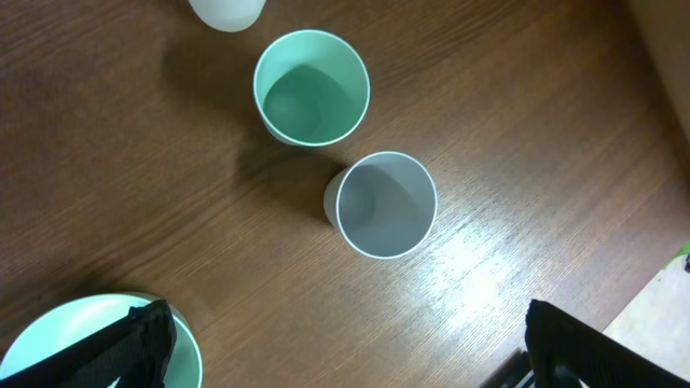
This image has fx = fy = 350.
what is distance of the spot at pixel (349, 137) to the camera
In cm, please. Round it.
About 33 centimetres from the camera.

